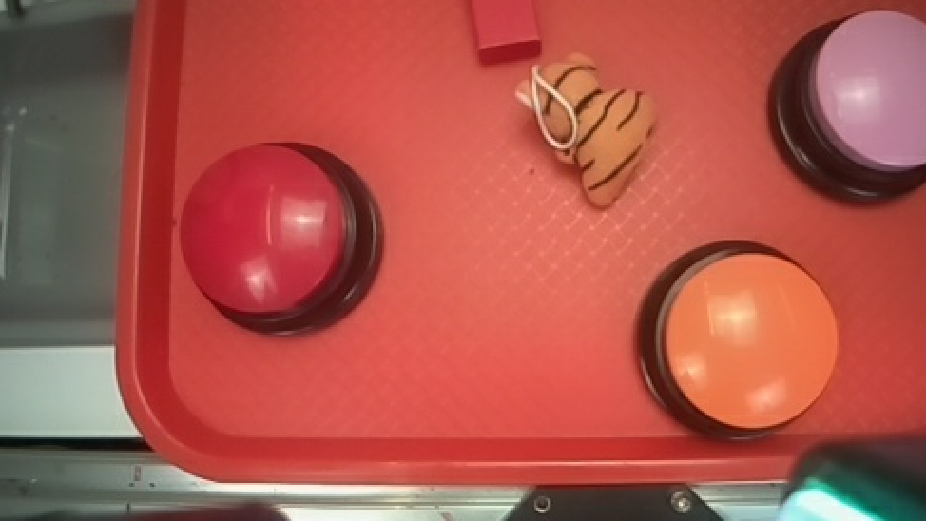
Would the orange button @ (750, 328) go between two walls 4 centimetres apart?
Options: Yes | No
No

